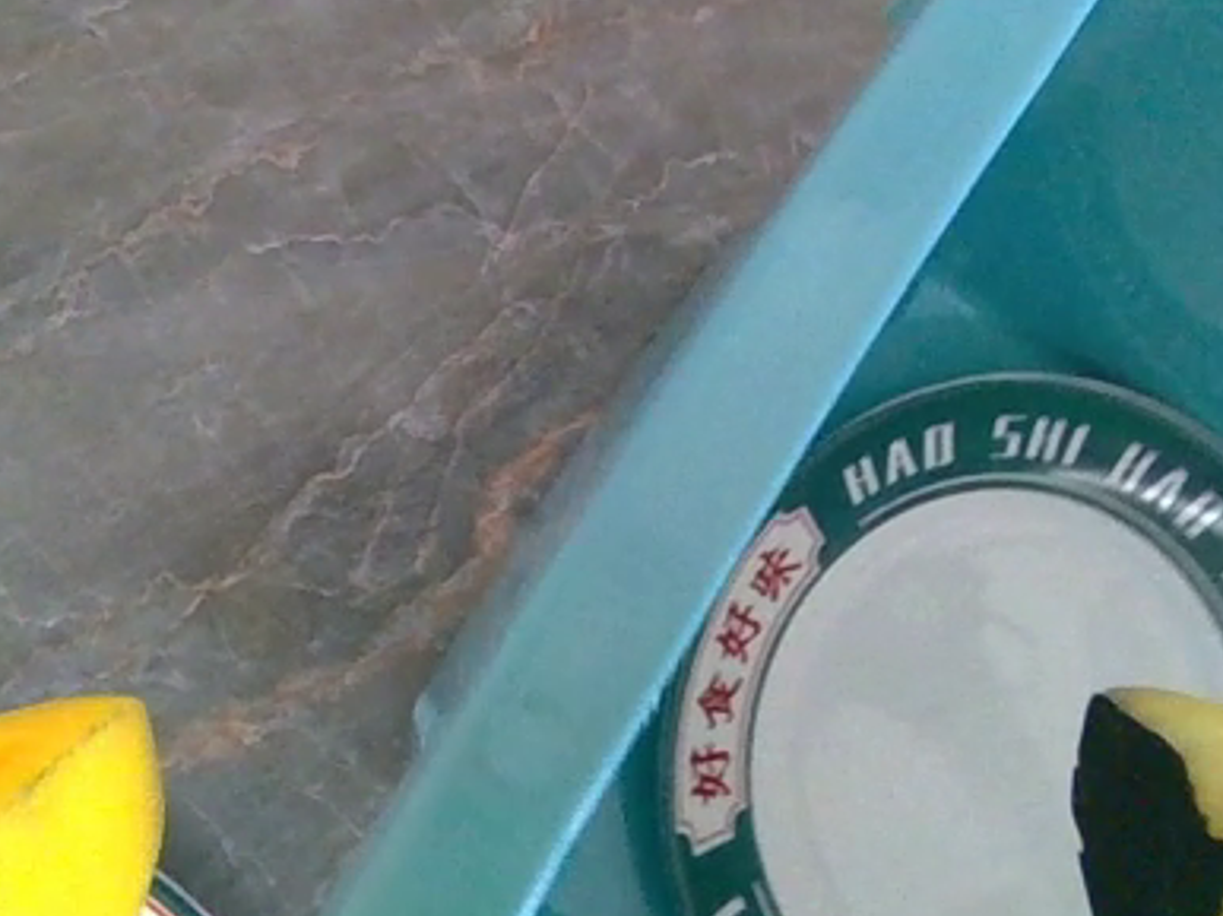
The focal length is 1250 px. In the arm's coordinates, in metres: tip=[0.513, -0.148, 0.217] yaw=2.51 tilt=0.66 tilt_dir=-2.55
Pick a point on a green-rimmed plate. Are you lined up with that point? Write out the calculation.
Green-rimmed plate: at (1015, 705)
Going straight down, the gripper lands at: (563, 725)
Offset right in the image ≈ 0.146 m
Offset up in the image ≈ -0.030 m
Image right, in the arm's axes = (cos(yaw), sin(yaw)) = (cos(2.51), sin(2.51)) = (-0.807, 0.590)
Image up, in the arm's axes = (-sin(yaw), cos(yaw)) = (-0.590, -0.807)
Move = offset right * image right + offset up * image up = 0.146 * (-0.807, 0.590) + (-0.030) * (-0.590, -0.807) = (-0.100, 0.110) m
Target = tip + move = (0.513, -0.148) + (-0.100, 0.110) = (0.413, -0.038) m
Length of the move = sqrt((-0.100)^2 + 0.110^2) = 0.149 m
Lined up (within 0.02 m)? 0.149 >= 0.02, so no
